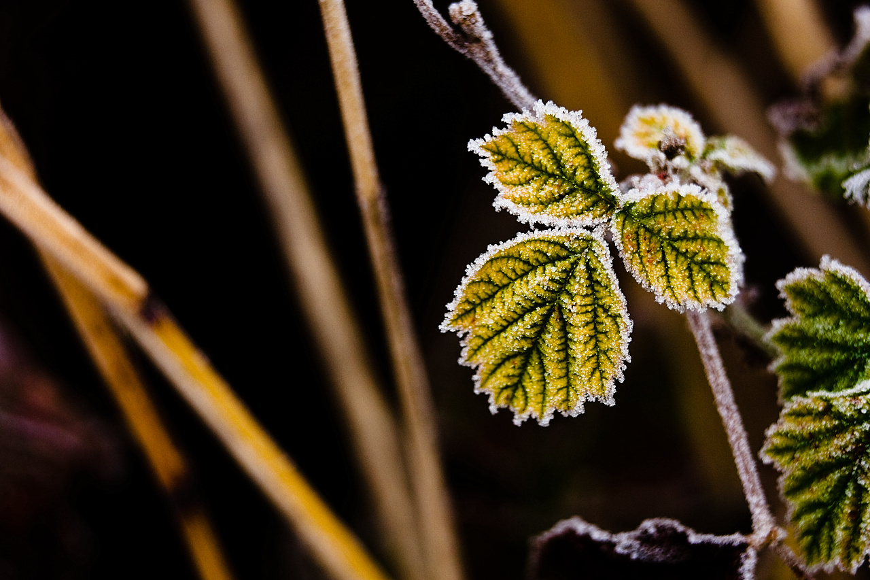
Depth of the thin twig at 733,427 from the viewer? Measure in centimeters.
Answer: 12.9
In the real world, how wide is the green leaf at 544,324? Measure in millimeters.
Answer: 31
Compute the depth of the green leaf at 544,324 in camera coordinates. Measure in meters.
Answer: 0.123
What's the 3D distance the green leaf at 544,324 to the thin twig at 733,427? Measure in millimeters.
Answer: 38
